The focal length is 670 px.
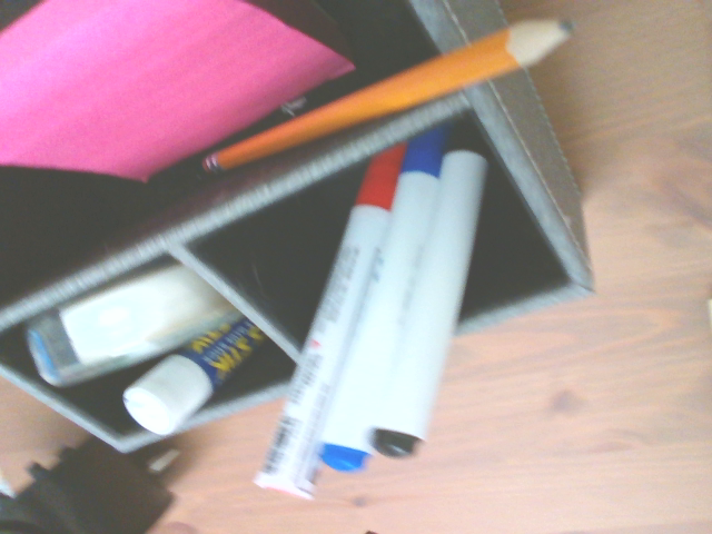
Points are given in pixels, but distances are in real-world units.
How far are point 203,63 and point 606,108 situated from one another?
135 mm

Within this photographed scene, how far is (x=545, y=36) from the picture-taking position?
10.7 cm

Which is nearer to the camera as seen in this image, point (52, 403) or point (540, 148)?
point (540, 148)

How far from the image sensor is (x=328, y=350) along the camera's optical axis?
0.199m

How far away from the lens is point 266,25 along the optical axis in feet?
0.614

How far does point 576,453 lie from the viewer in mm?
298

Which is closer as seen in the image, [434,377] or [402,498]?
[434,377]

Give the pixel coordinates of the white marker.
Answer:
(437, 302)

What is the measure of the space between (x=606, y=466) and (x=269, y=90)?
0.214 m

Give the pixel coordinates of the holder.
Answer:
(533, 122)

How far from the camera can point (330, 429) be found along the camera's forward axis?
18.7 cm

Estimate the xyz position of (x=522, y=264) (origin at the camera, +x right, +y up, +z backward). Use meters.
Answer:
(0.049, -0.001, -0.203)

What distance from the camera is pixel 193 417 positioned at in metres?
0.239

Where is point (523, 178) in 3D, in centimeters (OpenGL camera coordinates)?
(3.8, 1.9, -15.6)

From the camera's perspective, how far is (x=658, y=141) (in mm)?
234

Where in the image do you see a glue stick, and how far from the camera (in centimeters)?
(183, 378), 23.2 centimeters

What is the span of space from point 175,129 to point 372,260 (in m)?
0.087

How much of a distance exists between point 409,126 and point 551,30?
4.6 cm

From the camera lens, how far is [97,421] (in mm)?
245

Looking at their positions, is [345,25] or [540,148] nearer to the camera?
[540,148]

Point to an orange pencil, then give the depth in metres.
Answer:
[391,94], 0.145 metres
